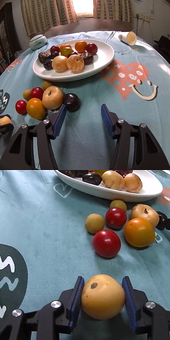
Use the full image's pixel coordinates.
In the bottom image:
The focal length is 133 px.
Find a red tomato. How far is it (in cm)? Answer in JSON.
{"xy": [106, 243], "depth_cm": 14.3}
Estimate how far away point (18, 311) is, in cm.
6.2
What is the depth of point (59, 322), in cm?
6.4
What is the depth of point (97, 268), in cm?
14.5
